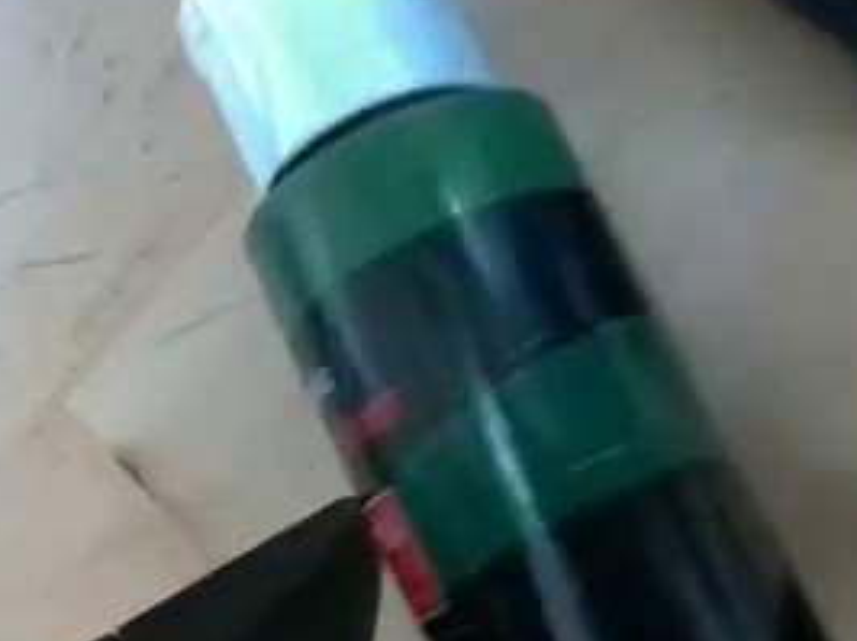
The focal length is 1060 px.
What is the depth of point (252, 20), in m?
0.10
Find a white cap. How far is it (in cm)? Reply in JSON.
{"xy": [323, 30], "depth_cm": 9.3}
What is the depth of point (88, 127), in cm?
12.7
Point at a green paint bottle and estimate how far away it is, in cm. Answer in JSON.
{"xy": [575, 536], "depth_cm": 8.4}
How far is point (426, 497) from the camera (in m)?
0.09
